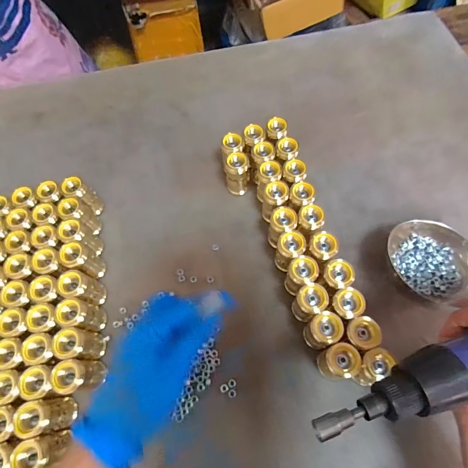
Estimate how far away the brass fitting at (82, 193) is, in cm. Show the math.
Endpoints: (61, 181), (103, 205)
Physical span ≈ 6.6 cm
Span in the image = √((103 − 61)² + (205 − 181)²) = 48 px
Focal length ≈ 310 px
Depth = focal length × physical span / span in the image = 310 × 6.6 / 48 = 42.6 cm
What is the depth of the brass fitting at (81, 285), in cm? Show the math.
Endpoints: (56, 282), (106, 293)
Physical span ≈ 6.2 cm
Span in the image = √((106 − 56)² + (293 − 282)²) = 51 px
Depth = focal length × physical span / span in the image = 310 × 6.2 / 51 = 37.7 cm
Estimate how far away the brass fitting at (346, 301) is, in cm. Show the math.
Endpoints: (331, 303), (366, 303)
Physical span ≈ 3.6 cm
Span in the image = 366 − 331 = 35 px
Depth = focal length × physical span / span in the image = 310 × 3.6 / 35 = 31.9 cm
